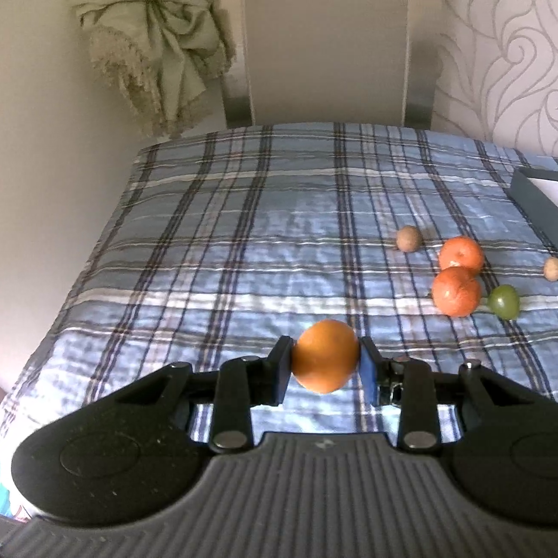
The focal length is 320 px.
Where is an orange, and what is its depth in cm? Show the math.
Pixel: (325, 355)
Opposite edges: (305, 387), (345, 324)
Apparent size = √((345 − 305)² + (387 − 324)²) = 75 px
Physical size ≈ 3.4 cm
Distance = focal length × physical size / apparent size = 320 × 3.4 / 75 = 14.5 cm
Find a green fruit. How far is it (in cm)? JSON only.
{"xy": [504, 299], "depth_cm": 22.7}
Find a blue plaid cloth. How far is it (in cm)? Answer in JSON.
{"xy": [237, 239], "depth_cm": 31.1}
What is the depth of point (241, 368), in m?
0.096
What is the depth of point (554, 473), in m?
0.040
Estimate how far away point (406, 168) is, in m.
0.419
